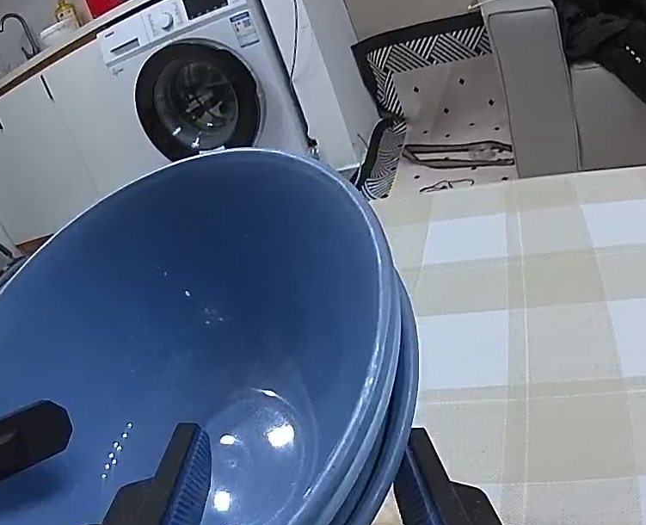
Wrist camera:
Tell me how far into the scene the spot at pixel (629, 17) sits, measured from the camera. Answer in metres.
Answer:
Approximately 1.3 m
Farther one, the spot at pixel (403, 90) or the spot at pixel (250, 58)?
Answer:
The spot at pixel (403, 90)
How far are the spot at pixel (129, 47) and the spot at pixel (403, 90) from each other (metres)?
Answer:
Approximately 1.2 m
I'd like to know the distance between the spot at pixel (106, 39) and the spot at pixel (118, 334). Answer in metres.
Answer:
Approximately 2.0 m
